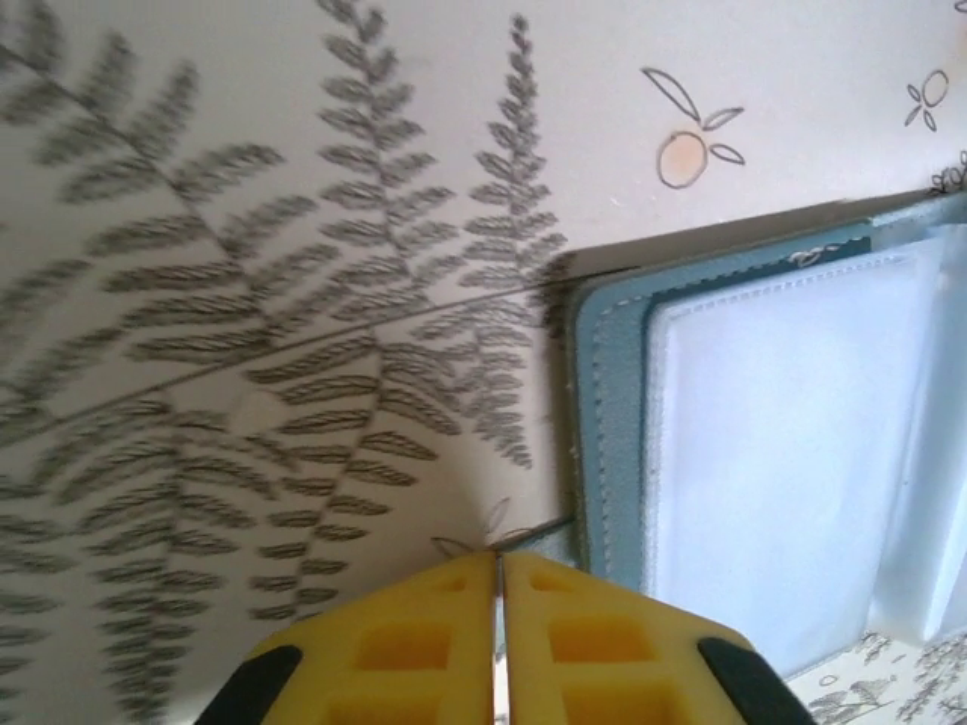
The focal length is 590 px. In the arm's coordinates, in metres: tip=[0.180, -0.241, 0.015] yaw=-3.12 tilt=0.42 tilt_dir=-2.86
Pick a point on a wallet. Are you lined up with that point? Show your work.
Wallet: at (771, 391)
Going straight down, the gripper lands at: (490, 565)
Error right in the image ≈ 0.051 m
Error up in the image ≈ 0.024 m
Image right, in the arm's axes = (cos(yaw), sin(yaw)) = (cos(-3.12), sin(-3.12)) = (-1.000, -0.022)
Image up, in the arm's axes = (-sin(yaw), cos(yaw)) = (0.022, -1.000)
Move = error right * image right + error up * image up = 0.051 * (-1.000, -0.022) + 0.024 * (0.022, -1.000) = (-0.050, -0.025) m
New position = tip + move = (0.180, -0.241) + (-0.050, -0.025) = (0.130, -0.266) m
Length of the move = sqrt((-0.050)^2 + (-0.025)^2) = 0.056 m
Lined up (within 0.02 m)? 0.056 >= 0.02, so no
